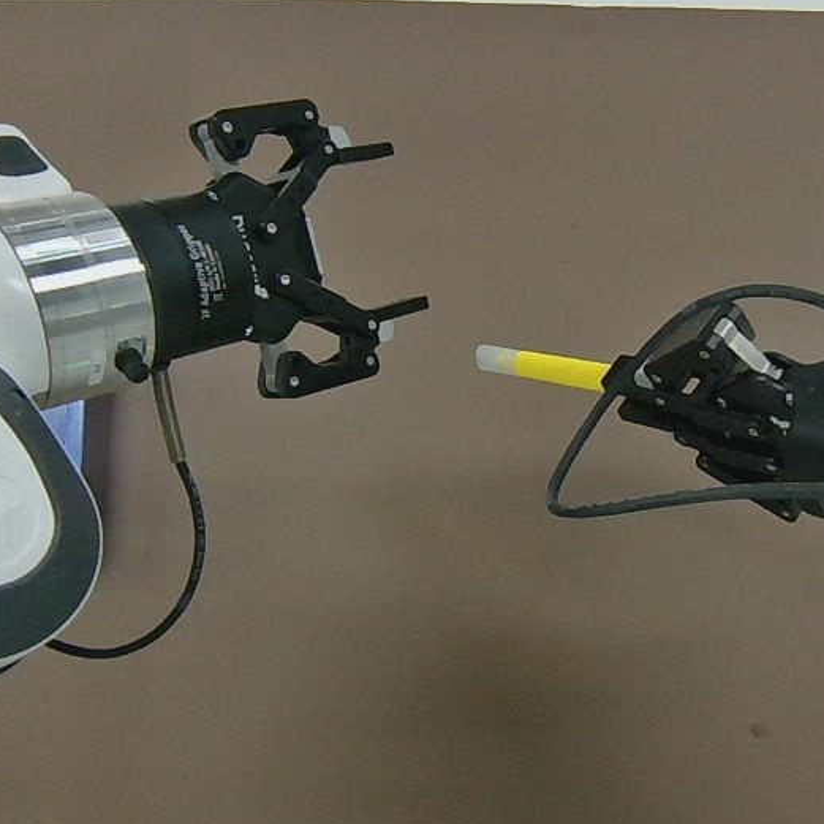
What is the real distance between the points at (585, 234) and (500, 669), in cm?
36.3
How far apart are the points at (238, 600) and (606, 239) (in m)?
0.418
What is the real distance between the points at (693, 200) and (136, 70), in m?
0.487
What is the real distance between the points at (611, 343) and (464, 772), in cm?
36.0
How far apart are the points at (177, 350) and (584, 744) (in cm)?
49.0
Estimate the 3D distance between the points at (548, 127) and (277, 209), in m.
0.435
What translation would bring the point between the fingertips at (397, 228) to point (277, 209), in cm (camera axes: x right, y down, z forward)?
-4.7, 0.5, -7.7
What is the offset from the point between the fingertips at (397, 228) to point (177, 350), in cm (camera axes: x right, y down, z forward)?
-8.3, 7.7, -11.4
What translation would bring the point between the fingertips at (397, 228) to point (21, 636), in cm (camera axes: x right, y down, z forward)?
-10.4, 18.9, -21.4
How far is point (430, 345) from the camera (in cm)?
89.0
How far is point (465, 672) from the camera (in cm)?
85.4
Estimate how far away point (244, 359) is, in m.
0.888
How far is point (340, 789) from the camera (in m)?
0.840
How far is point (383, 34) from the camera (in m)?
0.928
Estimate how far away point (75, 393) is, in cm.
46.3
